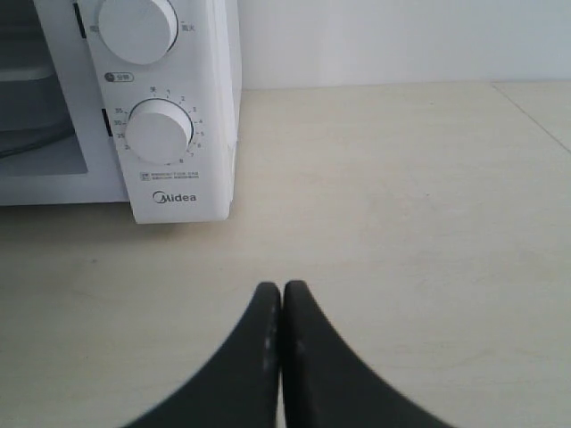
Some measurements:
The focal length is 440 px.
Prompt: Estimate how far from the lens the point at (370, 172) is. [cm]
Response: 47.1 centimeters

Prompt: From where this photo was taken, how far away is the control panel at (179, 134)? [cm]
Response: 31.5 centimeters

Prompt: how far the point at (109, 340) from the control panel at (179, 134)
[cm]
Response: 15.2 centimeters

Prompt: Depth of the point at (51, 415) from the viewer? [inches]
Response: 10.5 inches

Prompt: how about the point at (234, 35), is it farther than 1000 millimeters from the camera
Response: No

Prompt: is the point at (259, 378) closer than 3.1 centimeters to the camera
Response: No

